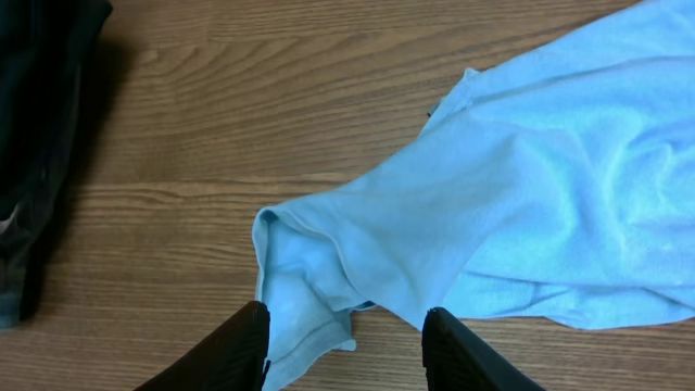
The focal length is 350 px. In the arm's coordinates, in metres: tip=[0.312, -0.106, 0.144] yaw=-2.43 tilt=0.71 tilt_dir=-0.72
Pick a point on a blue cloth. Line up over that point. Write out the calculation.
Blue cloth: at (522, 218)
Where the gripper would land: (371, 300)
Offset right in the picture ≈ 0.090 m
Offset up in the picture ≈ 0.048 m
Picture right, in the arm's axes = (cos(yaw), sin(yaw)) = (cos(-2.43), sin(-2.43)) = (-0.757, -0.653)
Picture up, in the arm's axes = (-sin(yaw), cos(yaw)) = (0.653, -0.757)
Move = offset right · picture right + offset up · picture up = 0.090 · (-0.757, -0.653) + 0.048 · (0.653, -0.757) = (-0.037, -0.095) m
New position = tip + move = (0.312, -0.106) + (-0.037, -0.095) = (0.275, -0.201) m
Length of the move = √((-0.037)² + (-0.095)²) = 0.102 m
Lined up to begin with (within 0.02 m)? 0.102 ≥ 0.02, so no
